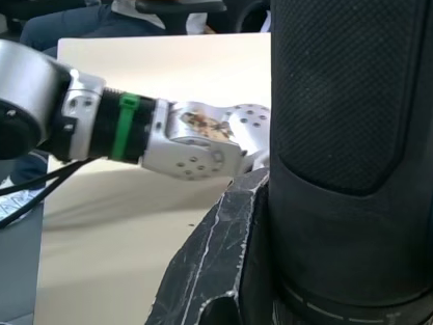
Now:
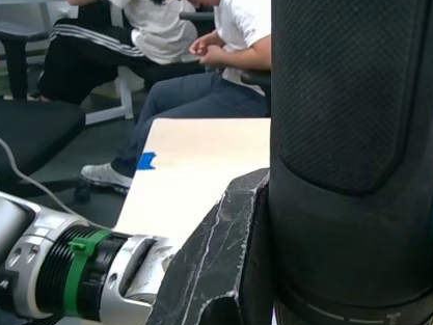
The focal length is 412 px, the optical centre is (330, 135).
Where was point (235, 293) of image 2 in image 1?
on the gripper
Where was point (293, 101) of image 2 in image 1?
on the gripper
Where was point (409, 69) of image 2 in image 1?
on the gripper
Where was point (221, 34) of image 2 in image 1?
out of view
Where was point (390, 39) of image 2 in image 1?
on the gripper
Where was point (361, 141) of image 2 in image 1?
on the gripper
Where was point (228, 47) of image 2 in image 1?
out of view
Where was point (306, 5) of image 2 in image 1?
on the gripper
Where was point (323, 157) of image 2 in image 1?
on the gripper
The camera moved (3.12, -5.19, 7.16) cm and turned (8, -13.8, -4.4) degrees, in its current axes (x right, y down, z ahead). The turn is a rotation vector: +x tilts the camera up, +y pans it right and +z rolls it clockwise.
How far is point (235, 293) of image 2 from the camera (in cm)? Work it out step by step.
Match in image 1: it moves with the camera, so can't triangulate
Depth ≈ 5.6 cm
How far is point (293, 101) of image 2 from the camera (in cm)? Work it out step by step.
Match in image 1: it moves with the camera, so can't triangulate
Depth ≈ 6.3 cm
